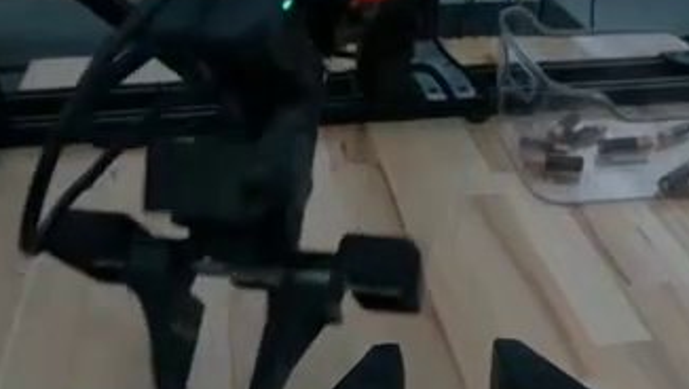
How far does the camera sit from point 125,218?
1.153 feet

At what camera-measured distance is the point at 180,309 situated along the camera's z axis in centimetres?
34.5

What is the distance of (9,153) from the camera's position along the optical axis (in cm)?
61.6

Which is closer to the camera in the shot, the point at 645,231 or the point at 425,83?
the point at 645,231

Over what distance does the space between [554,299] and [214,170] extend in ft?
0.915

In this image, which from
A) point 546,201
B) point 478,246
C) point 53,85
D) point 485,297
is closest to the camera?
point 485,297

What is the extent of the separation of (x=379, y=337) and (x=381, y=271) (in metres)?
0.135

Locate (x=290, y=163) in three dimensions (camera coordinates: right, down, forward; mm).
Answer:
(-24, -14, 318)

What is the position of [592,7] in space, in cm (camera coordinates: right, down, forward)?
(114.0, -85.4, 318.5)

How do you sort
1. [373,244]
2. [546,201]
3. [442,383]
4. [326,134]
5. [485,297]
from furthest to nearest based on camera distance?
[326,134] > [546,201] > [485,297] > [442,383] > [373,244]

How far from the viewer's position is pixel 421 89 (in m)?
0.677

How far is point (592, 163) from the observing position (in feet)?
1.911

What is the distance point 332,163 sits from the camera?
0.607 m

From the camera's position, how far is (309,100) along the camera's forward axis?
13.87 inches

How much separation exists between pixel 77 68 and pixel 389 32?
13.20 inches

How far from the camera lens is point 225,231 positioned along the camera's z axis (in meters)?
0.315

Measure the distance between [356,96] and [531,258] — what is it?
0.257 meters

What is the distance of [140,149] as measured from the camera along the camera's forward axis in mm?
623

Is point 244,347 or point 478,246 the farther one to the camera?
point 478,246

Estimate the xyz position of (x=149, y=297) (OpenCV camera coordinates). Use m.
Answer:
(-0.095, 0.050, 0.336)

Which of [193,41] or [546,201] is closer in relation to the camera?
[193,41]

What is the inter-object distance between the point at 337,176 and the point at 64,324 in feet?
0.814

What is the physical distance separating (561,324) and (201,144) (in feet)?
0.910
